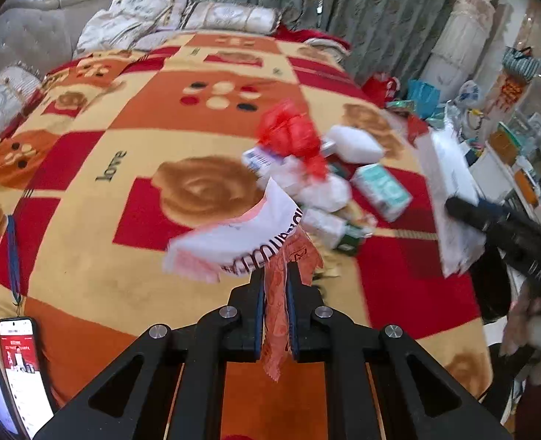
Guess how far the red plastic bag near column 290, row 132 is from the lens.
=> About 8.4 inches
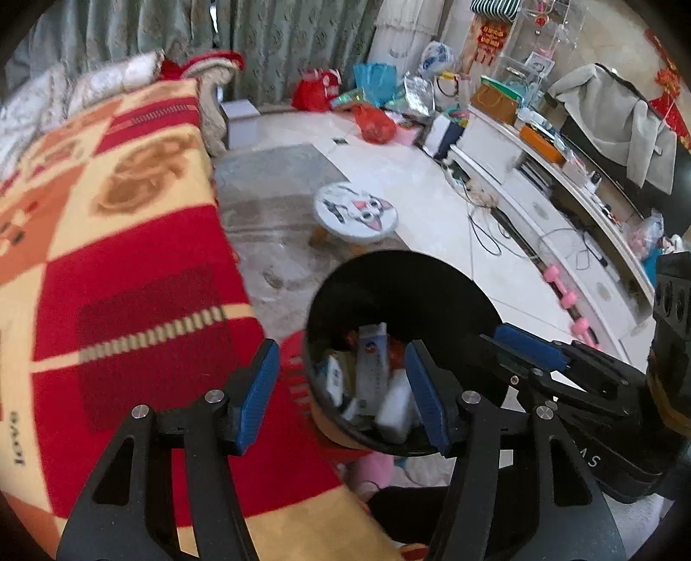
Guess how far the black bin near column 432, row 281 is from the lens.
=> About 11.5 inches
